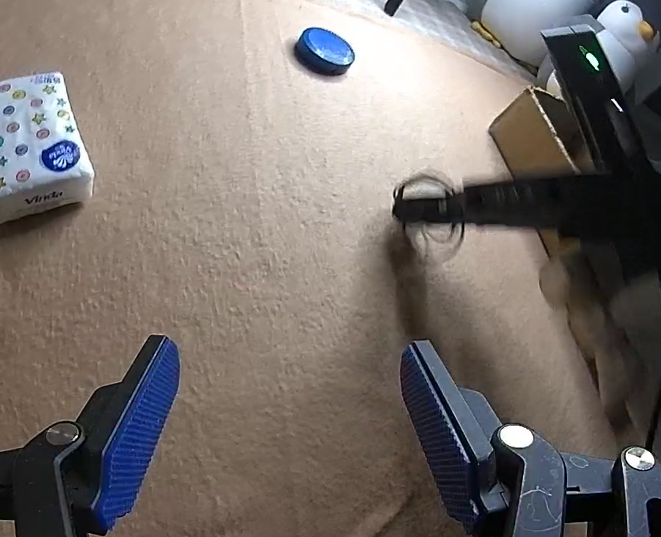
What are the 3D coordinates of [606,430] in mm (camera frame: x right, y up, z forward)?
(240, -145, 320)

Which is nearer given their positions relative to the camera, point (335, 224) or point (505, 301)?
point (335, 224)

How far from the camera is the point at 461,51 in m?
0.499

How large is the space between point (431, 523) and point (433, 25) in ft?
1.773

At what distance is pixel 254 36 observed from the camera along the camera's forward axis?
0.324 m

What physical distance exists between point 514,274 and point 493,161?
0.399ft

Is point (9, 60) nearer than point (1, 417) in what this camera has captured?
No

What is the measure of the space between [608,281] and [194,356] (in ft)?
0.680

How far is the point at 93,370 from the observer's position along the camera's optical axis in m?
0.174

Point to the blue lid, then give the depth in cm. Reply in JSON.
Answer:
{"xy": [326, 52], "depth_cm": 33.6}

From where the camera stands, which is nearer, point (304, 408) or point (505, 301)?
point (304, 408)

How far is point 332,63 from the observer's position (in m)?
0.335

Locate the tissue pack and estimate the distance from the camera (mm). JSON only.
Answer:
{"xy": [30, 147], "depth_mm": 170}

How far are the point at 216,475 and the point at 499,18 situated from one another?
0.654 metres

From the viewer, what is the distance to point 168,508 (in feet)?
0.537

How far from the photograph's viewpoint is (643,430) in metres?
0.186

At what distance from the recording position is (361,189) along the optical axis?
0.981 feet

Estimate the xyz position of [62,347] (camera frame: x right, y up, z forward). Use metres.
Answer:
(-0.116, -0.037, 0.171)

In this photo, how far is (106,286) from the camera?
193mm
